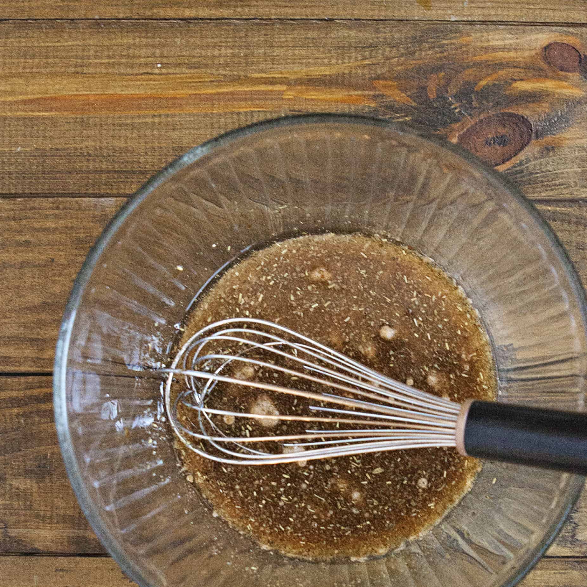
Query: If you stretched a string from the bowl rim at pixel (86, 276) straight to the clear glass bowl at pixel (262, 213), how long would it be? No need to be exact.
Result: 89 mm
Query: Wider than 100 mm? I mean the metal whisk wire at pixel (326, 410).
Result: no
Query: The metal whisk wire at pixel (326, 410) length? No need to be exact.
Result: 132 mm
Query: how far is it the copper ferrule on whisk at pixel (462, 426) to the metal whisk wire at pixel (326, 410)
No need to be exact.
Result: 77 mm
